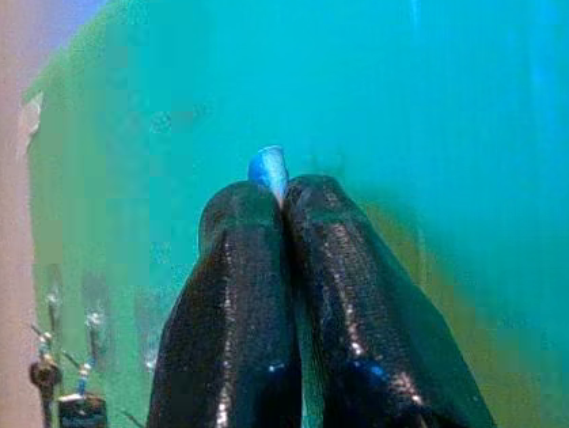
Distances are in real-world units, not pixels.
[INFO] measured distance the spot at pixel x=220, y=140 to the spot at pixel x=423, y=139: 7.3 cm.
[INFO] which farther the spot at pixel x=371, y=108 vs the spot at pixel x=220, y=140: The spot at pixel x=220, y=140.
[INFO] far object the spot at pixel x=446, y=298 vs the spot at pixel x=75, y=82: The spot at pixel x=75, y=82.
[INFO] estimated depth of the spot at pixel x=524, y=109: 8.3 cm.
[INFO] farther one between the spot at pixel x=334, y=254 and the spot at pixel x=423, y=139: The spot at pixel x=423, y=139.
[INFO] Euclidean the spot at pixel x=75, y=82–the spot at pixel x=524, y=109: 27.4 cm.
